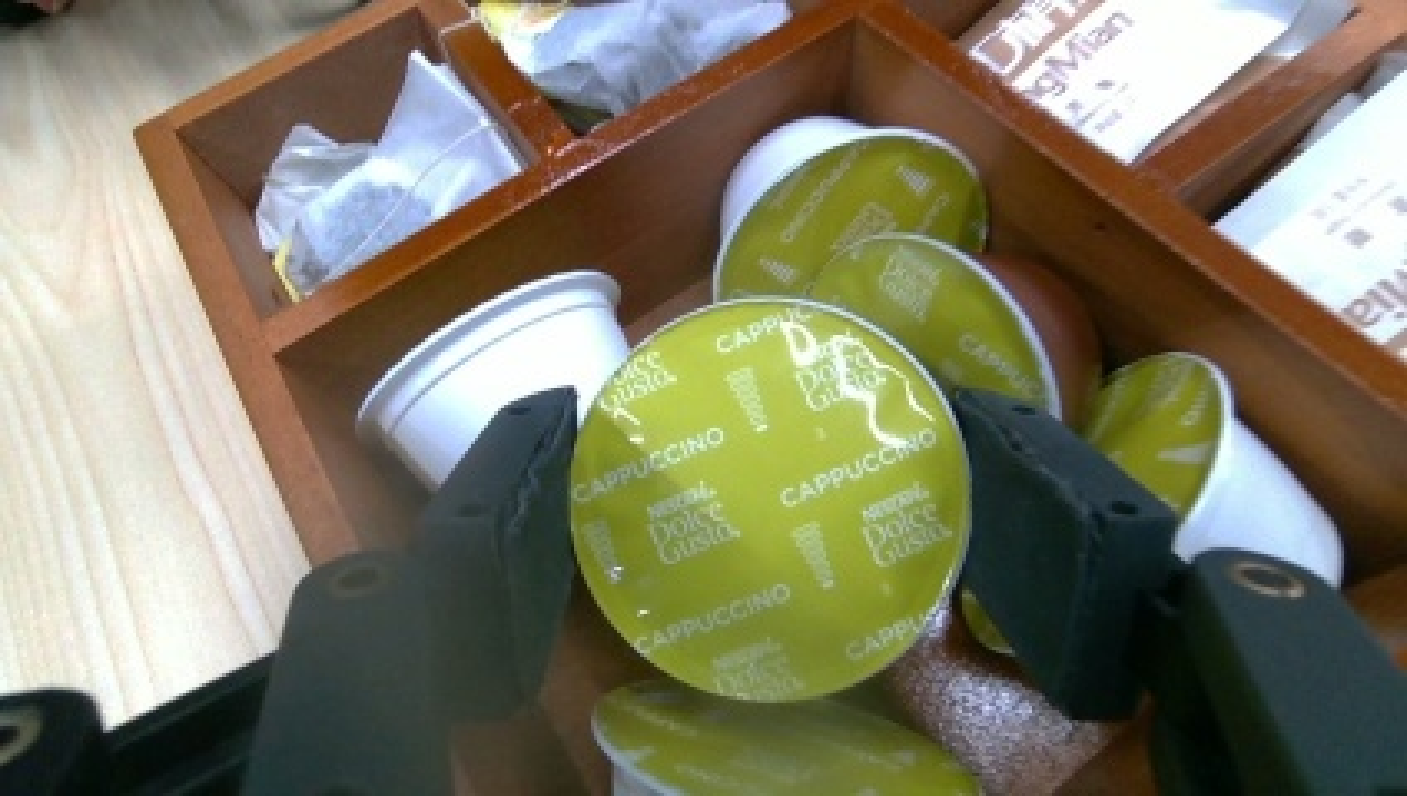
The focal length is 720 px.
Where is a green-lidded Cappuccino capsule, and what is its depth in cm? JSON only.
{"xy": [774, 485], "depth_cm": 8.5}
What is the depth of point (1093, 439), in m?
0.111
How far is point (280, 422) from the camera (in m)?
0.107
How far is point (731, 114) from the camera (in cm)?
13.5
